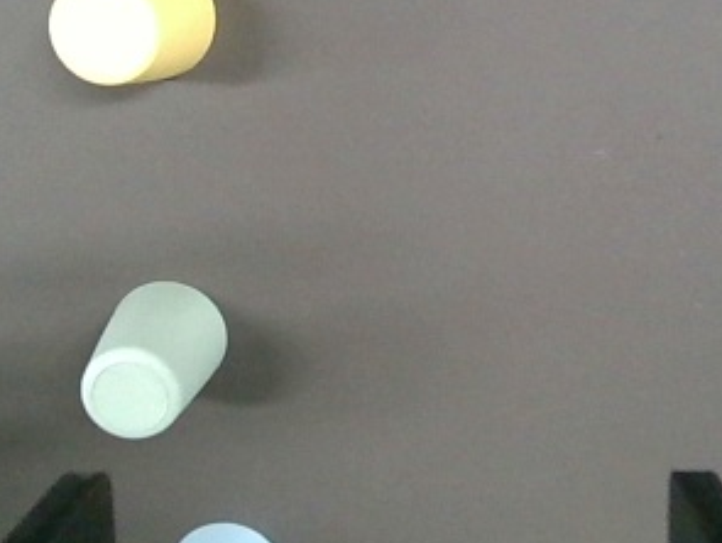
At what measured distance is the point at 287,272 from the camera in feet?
2.015

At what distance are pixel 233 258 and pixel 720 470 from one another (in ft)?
1.182

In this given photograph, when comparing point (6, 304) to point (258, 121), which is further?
point (6, 304)

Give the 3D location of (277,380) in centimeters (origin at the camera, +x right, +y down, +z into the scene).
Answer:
(-5.4, 7.0, 64.1)

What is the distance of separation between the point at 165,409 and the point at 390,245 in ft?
0.549

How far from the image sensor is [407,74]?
22.25 inches

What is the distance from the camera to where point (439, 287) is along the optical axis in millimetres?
612

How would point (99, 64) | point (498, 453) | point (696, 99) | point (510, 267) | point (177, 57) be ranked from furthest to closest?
point (498, 453)
point (510, 267)
point (696, 99)
point (177, 57)
point (99, 64)

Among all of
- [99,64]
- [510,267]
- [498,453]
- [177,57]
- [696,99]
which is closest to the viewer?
[99,64]

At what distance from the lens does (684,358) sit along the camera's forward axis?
621 millimetres

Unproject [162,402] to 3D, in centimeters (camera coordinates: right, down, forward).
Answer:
(-10.9, 7.1, 54.5)

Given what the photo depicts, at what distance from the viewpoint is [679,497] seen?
14.5 centimetres

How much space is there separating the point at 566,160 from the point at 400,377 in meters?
0.181

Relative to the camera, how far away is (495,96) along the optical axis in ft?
1.860

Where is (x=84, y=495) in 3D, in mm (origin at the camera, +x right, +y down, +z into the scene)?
(-41, 33, 150)

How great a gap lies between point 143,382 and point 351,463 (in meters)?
0.178

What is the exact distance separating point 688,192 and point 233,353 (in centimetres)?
31.1

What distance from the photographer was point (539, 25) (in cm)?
55.0

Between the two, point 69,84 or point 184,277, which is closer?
point 69,84

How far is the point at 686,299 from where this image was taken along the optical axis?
0.607 m

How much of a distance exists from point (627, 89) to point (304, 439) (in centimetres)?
31.3

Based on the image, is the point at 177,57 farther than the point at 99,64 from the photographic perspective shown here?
Yes

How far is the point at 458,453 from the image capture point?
0.654m
